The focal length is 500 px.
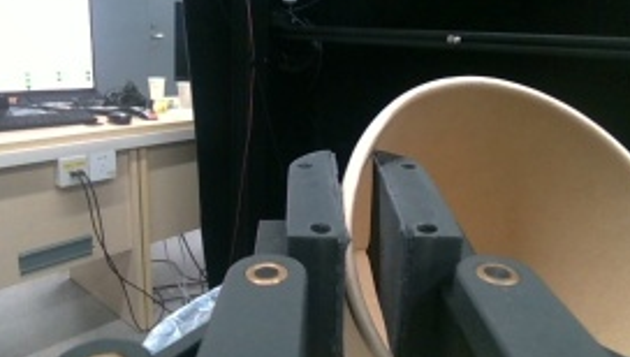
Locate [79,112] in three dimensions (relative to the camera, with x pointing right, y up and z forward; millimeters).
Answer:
(-795, 223, 1667)

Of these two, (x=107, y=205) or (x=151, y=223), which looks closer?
(x=107, y=205)

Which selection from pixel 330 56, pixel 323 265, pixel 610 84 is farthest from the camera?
pixel 330 56

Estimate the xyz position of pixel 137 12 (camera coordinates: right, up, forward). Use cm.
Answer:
(-162.0, 151.2, 450.1)

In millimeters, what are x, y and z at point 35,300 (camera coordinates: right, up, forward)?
(-1074, -467, 1906)

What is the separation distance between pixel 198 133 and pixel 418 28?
2.196ft

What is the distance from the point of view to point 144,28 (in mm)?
4585

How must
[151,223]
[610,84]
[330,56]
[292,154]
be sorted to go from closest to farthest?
[610,84] < [330,56] < [292,154] < [151,223]

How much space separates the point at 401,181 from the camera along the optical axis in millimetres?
94

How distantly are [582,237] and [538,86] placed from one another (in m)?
1.003

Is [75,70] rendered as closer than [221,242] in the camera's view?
No

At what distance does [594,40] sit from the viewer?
95.7 cm

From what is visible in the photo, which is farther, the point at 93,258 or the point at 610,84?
the point at 93,258

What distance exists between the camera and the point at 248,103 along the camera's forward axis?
1.436m

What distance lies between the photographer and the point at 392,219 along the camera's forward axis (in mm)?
86

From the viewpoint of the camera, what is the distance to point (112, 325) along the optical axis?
177.1cm

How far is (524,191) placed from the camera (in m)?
0.176

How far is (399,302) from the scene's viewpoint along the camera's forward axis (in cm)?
8.0

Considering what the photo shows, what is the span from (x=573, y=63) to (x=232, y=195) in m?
0.986

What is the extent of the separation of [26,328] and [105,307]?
267 millimetres

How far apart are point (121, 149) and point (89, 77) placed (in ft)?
1.362

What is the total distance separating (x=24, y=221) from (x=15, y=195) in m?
0.080

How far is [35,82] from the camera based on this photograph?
1649 mm
